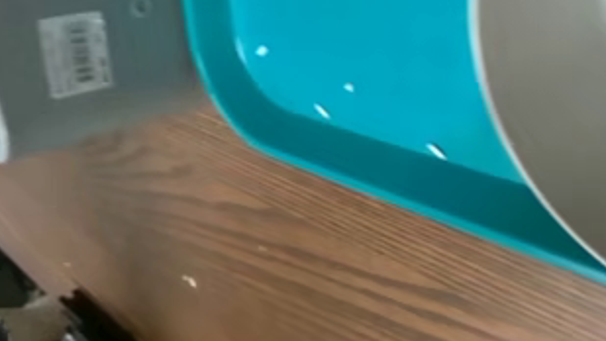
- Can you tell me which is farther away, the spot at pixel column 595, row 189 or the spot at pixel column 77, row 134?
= spot at pixel column 77, row 134
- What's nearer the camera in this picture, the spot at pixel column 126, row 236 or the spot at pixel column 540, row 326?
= spot at pixel column 540, row 326
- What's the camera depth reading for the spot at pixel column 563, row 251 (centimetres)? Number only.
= 18.4
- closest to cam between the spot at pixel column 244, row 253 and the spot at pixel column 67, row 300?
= spot at pixel column 244, row 253
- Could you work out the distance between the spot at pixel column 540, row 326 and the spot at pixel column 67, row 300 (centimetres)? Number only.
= 50.4
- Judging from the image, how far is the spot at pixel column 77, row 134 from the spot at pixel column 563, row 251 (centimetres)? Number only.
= 19.9
